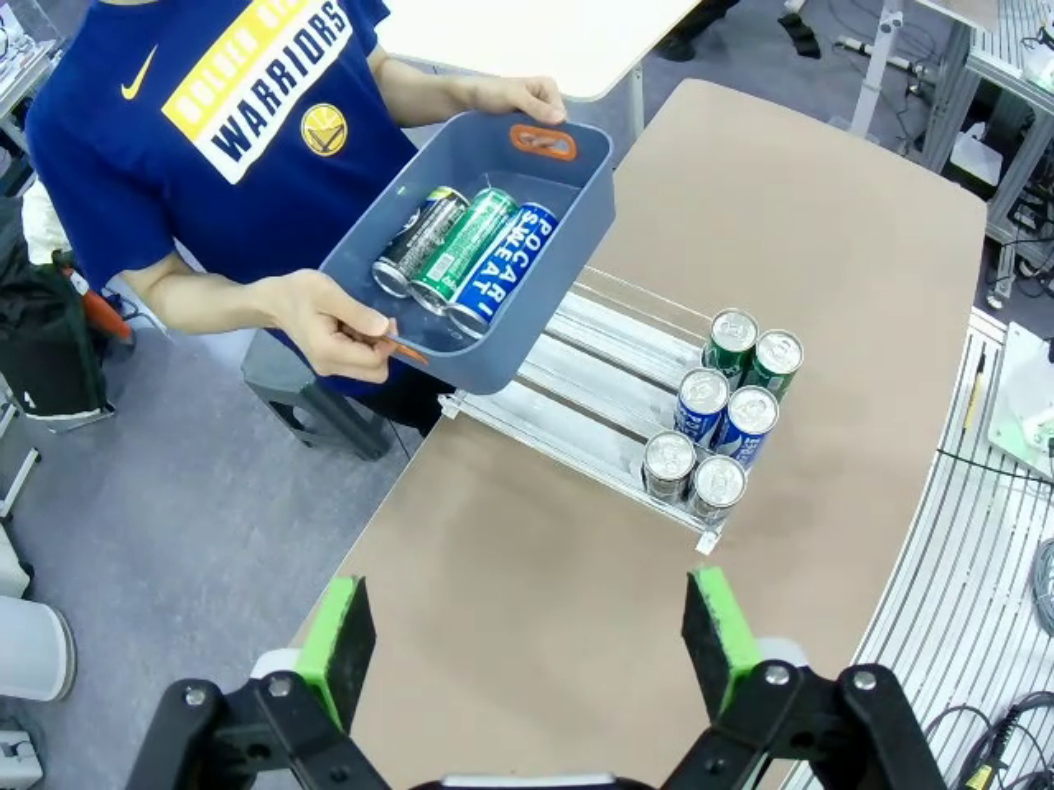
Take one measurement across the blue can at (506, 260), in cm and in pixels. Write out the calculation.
Physical span ≈ 14.5 cm
Edge pixels: (460, 328), (543, 207)
Span in pixels = √((543 − 460)² + (328 − 207)²) = 147 px
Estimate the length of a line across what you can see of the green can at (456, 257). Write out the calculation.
Physical span ≈ 13.8 cm
Edge pixels: (421, 304), (504, 193)
Span in pixels = √((504 − 421)² + (304 − 193)²) = 139 px
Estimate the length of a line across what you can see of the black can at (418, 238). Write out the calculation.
Physical span ≈ 12.4 cm
Edge pixels: (384, 290), (452, 189)
Span in pixels = √((452 − 384)² + (290 − 189)²) = 122 px
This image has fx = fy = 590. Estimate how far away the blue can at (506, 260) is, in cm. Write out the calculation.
Distance = focal length × physical span / span in pixels = 590 × 14.5 / 147 = 58.2 cm
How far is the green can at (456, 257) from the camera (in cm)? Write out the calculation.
Distance = focal length × physical span / span in pixels = 590 × 13.8 / 139 = 58.6 cm
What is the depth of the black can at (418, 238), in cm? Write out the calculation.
Distance = focal length × physical span / span in pixels = 590 × 12.4 / 122 = 60.0 cm
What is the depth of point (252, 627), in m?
1.555
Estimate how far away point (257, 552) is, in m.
1.654
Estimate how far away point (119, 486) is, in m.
1.816
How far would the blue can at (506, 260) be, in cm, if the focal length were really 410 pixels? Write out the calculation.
Distance = focal length × physical span / span in pixels = 410 × 14.5 / 147 = 40.4 cm
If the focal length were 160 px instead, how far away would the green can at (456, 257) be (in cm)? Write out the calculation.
Distance = focal length × physical span / span in pixels = 160 × 13.8 / 139 = 15.9 cm
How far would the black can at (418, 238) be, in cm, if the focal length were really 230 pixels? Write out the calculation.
Distance = focal length × physical span / span in pixels = 230 × 12.4 / 122 = 23.4 cm
